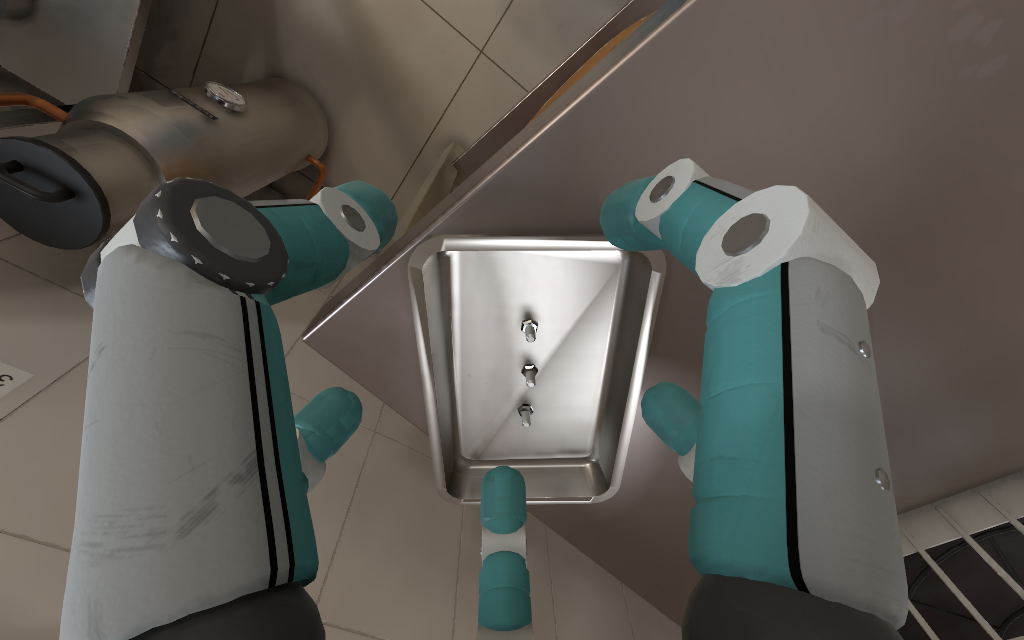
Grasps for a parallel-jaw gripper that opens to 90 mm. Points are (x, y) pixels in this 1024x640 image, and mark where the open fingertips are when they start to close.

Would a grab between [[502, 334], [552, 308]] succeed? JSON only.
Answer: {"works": true}

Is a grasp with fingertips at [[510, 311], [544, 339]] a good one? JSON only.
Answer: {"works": true}

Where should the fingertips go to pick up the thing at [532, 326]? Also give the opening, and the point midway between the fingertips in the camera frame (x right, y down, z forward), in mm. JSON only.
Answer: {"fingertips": [[507, 327], [550, 319]], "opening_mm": 36, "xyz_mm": [14, 3, 349]}

